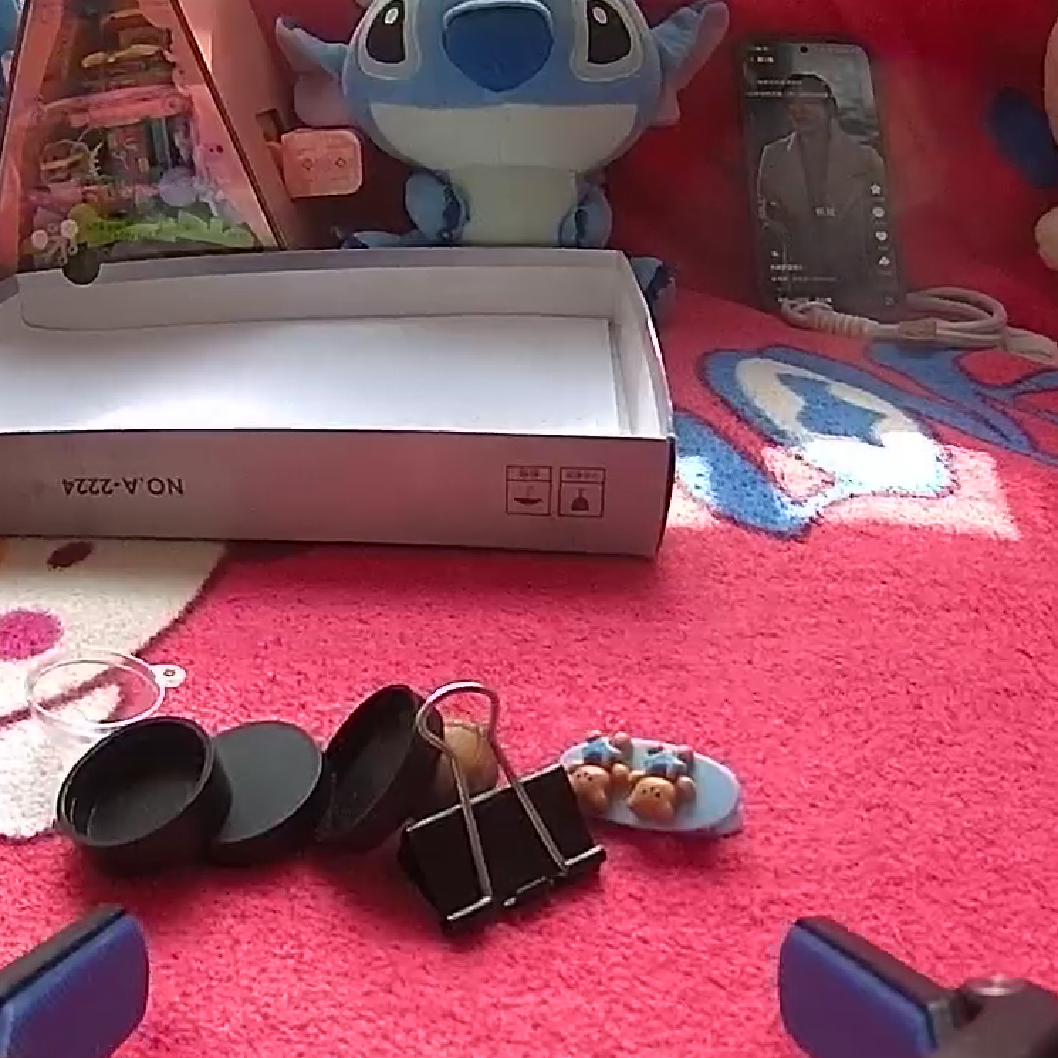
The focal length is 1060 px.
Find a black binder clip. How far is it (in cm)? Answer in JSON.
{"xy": [502, 849], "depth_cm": 18.8}
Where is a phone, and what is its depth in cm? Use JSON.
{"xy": [817, 175], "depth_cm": 49.1}
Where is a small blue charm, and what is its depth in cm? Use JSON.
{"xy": [651, 788], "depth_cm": 19.6}
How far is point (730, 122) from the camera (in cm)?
50.0
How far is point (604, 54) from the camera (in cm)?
41.6
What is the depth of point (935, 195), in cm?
49.8
